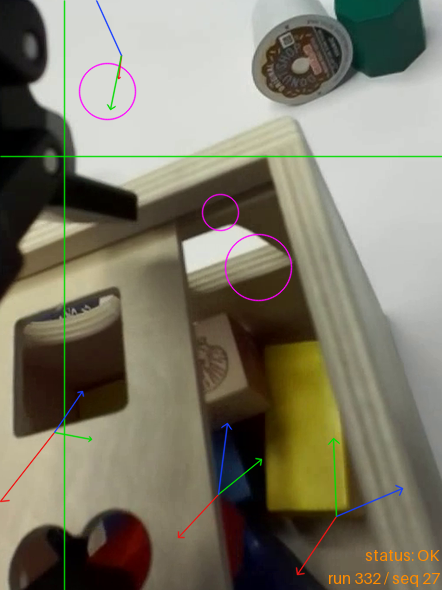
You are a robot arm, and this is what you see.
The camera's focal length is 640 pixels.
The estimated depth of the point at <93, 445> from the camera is 6.4 in.
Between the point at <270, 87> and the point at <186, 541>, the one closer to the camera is the point at <186, 541>.
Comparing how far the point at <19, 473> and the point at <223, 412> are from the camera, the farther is the point at <223, 412>.
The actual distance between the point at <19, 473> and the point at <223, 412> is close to 3.5 in.
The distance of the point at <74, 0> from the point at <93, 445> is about 15.5 in.
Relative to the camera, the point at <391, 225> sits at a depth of 11.6 in.
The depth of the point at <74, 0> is 17.8 in.
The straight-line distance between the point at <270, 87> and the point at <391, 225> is 3.9 in.
